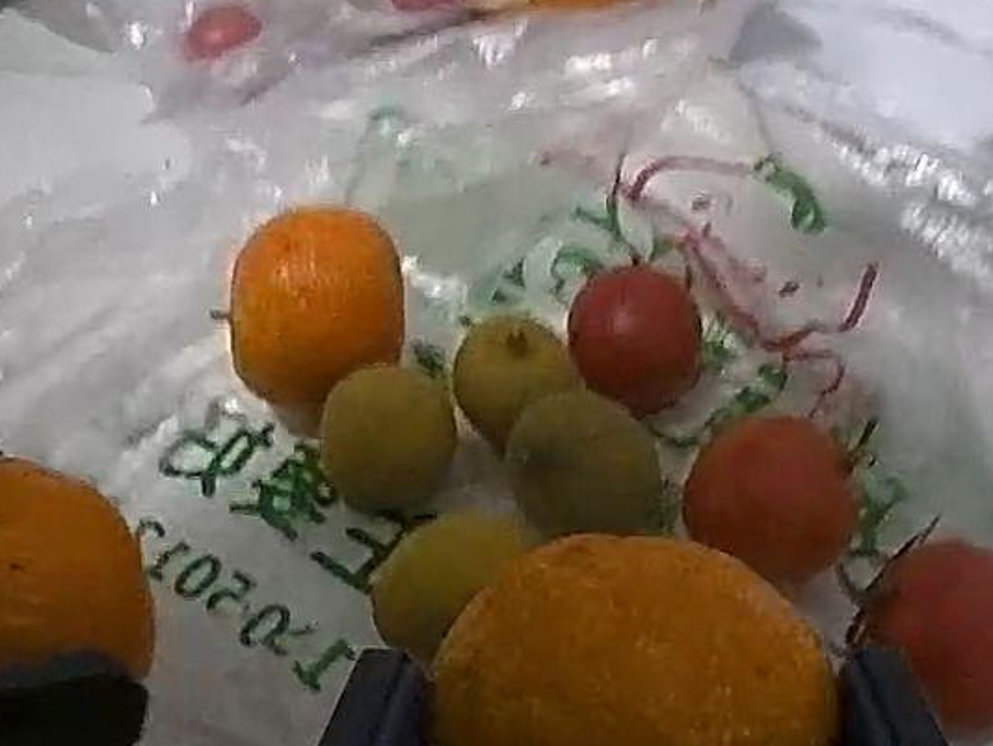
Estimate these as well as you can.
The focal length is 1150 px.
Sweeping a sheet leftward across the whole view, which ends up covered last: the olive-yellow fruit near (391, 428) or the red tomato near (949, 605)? the olive-yellow fruit
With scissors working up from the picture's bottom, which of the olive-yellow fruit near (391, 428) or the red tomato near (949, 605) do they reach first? the red tomato
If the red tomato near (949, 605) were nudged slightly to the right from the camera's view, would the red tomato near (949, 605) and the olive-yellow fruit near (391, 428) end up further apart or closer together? further apart
